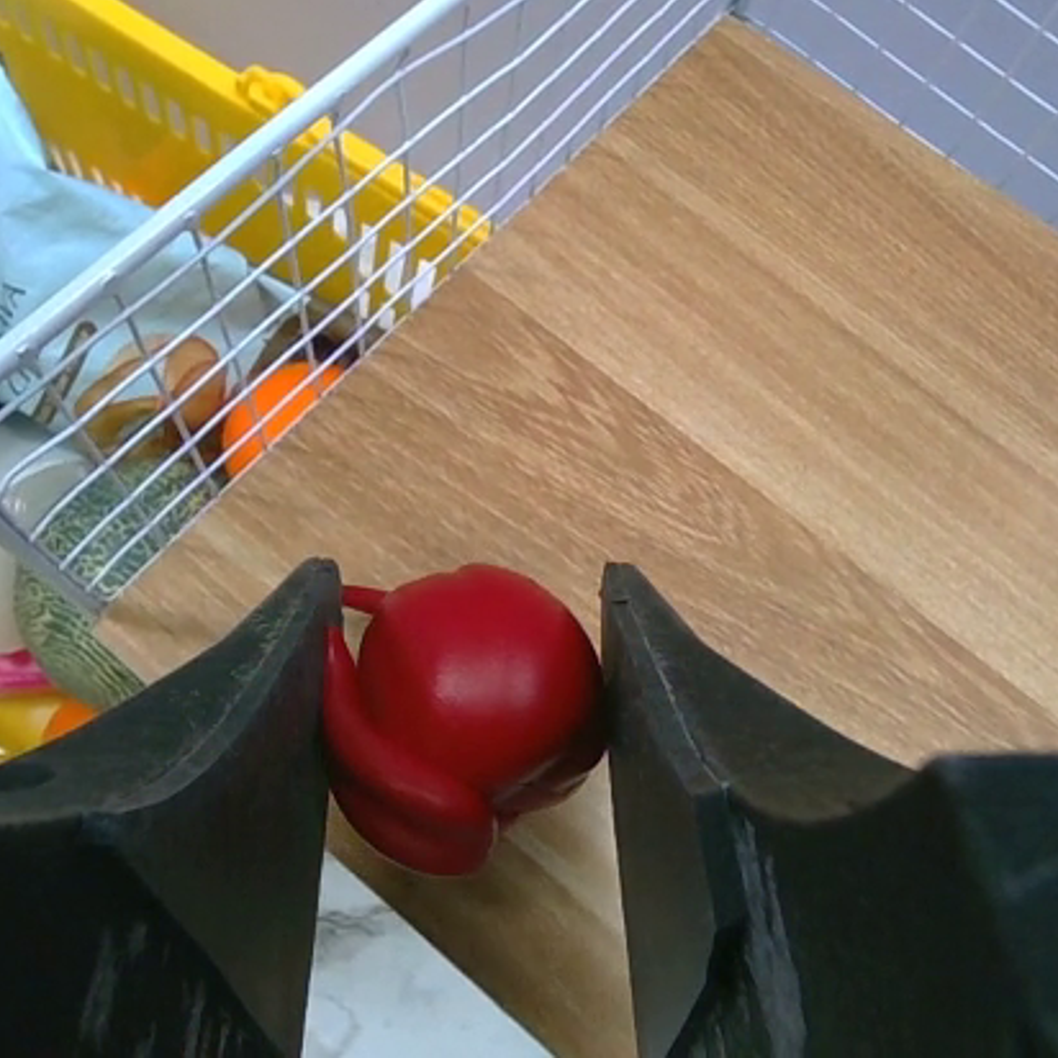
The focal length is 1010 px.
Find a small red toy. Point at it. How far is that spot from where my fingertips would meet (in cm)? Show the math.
Where the fingertips would meet: at (474, 580), depth: about 14.9 cm
Small red toy: at (466, 725), depth: about 12.2 cm
Ahead = object depth - fingertip depth = 12.2 - 14.9 = -2.7 cm
Right of the fingertips: about 0.0 cm
Down from the fingertips: about 1.4 cm
Distance = sqrt(ahead^2 + right^2 + down^2) = sqrt((-2.7)^2 + 0.0^2 + 1.4^2) = 3.0 cm
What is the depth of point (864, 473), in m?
0.188
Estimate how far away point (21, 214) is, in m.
0.400
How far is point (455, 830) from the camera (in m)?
0.120
